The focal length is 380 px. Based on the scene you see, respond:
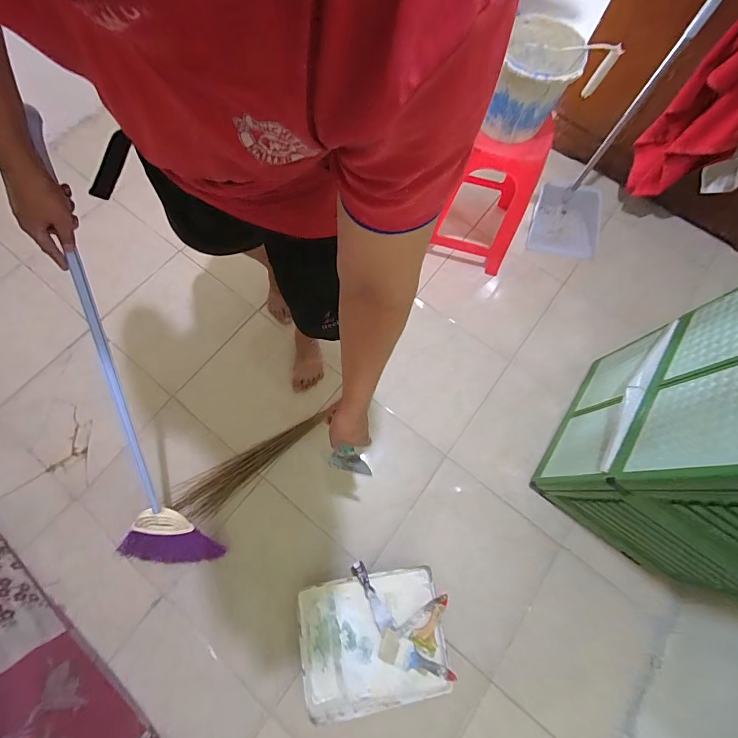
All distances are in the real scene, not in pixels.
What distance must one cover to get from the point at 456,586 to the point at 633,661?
0.479m

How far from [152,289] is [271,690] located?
1228mm

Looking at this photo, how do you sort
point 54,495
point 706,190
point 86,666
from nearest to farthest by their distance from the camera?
point 86,666, point 54,495, point 706,190

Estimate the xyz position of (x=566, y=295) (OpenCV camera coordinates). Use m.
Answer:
(0.720, -0.274, 1.415)

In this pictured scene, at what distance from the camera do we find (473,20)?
16.8 cm

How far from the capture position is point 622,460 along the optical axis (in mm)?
821

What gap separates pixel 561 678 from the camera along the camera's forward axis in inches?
44.09

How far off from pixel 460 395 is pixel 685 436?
0.643m

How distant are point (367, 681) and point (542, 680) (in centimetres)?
49.2

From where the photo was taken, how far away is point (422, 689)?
0.970 metres

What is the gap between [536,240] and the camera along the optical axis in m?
1.496

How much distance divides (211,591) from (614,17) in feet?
7.470

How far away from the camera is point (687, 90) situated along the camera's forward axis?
1.277 metres

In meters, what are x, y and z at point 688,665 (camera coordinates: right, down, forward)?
(0.783, 0.725, 1.016)

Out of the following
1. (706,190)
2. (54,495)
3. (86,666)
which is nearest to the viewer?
(86,666)

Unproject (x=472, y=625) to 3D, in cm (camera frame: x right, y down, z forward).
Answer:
(27.7, 69.7, 109.0)

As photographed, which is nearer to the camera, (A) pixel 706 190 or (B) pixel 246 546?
(B) pixel 246 546

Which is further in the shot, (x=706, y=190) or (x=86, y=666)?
(x=706, y=190)

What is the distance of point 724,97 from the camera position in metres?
1.174

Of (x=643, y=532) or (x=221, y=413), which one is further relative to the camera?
(x=221, y=413)

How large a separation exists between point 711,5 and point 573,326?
888mm

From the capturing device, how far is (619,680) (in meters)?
1.087

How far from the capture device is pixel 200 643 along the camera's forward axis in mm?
1002
